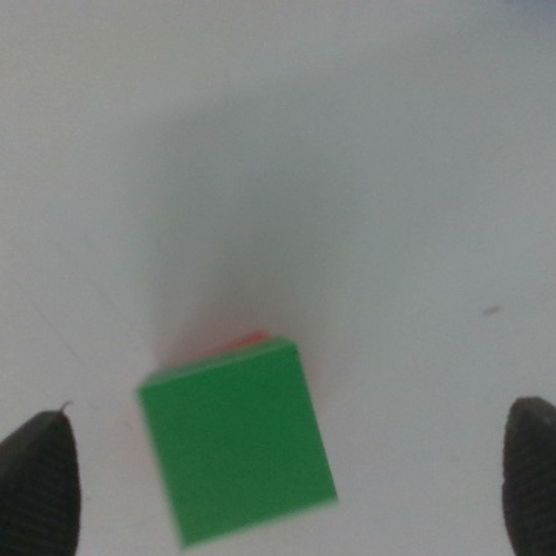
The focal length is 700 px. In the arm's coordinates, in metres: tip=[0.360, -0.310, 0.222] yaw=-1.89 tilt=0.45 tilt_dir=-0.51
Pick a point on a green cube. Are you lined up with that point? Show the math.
Green cube: at (237, 440)
Going straight down, the gripper lands at: (261, 396)
Gap right in the image ≈ -0.007 m
Gap up in the image ≈ -0.013 m
Image right, in the arm's axes = (cos(yaw), sin(yaw)) = (cos(-1.89), sin(-1.89)) = (-0.314, -0.949)
Image up, in the arm's axes = (-sin(yaw), cos(yaw)) = (0.949, -0.314)
Move = gap right × image right + gap up × image up = -0.007 × (-0.314, -0.949) + (-0.013) × (0.949, -0.314) = (-0.010, 0.011) m
Target = tip + move = (0.360, -0.310) + (-0.010, 0.011) = (0.350, -0.299) m
Length of the move = √((-0.010)² + 0.011²) = 0.015 m
Lined up (within 0.02 m)? 0.015 < 0.02, so yes
